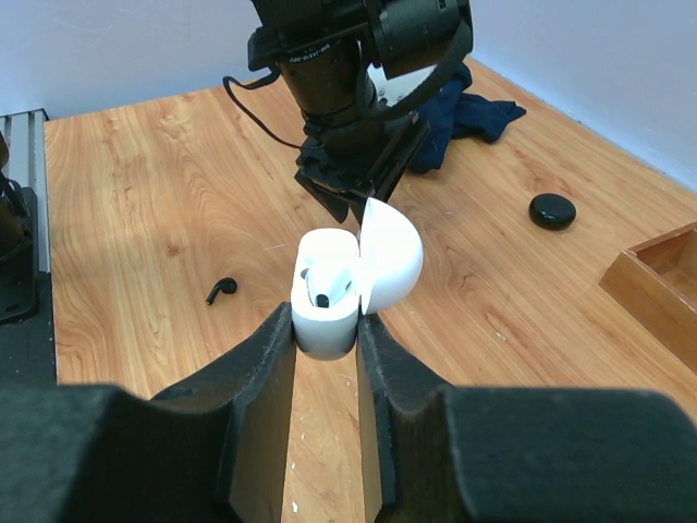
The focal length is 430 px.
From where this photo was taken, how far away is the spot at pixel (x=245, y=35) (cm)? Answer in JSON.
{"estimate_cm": 68.2}
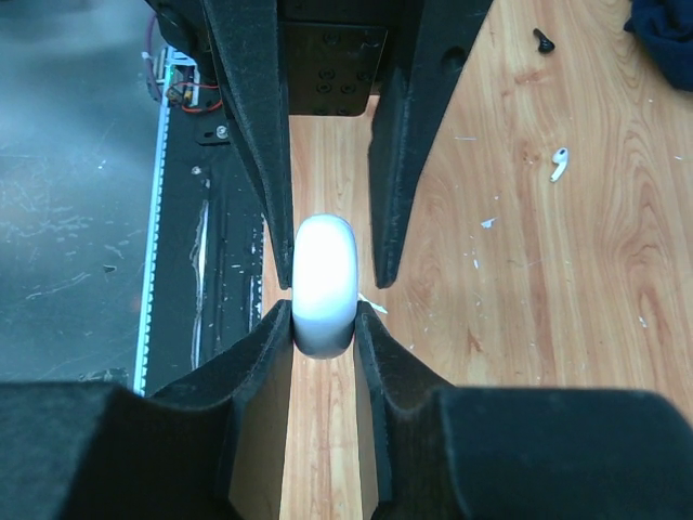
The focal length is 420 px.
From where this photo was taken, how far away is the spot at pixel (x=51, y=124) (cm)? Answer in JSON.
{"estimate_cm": 50.3}
